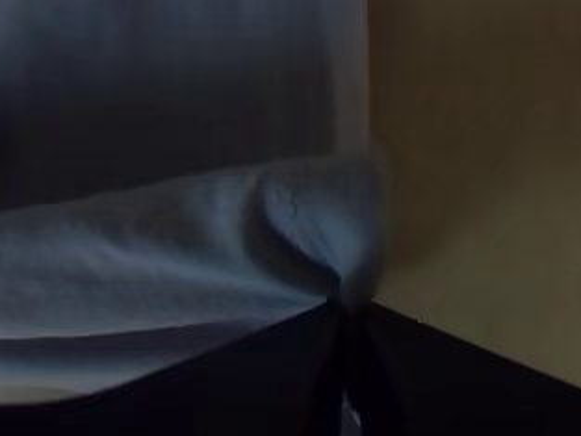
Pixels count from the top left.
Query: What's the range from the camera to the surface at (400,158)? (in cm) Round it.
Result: About 16 centimetres.
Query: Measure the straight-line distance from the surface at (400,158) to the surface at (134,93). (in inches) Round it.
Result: I get 3 inches.
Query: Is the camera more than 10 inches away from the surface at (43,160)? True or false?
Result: false
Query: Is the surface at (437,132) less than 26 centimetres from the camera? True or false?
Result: true
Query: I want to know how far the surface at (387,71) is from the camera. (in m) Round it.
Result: Approximately 0.15 metres.
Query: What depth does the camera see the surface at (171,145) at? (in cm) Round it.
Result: Approximately 16 centimetres.
